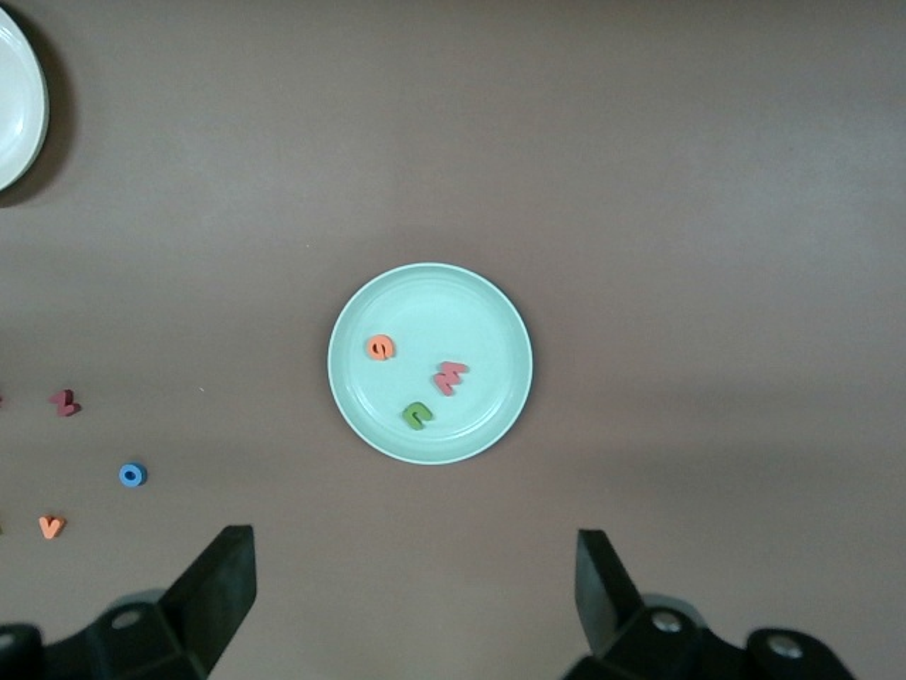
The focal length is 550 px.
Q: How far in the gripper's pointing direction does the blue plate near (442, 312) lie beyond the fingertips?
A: roughly 38.6 centimeters
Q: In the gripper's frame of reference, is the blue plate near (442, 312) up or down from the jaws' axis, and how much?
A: up: 4.5 centimeters
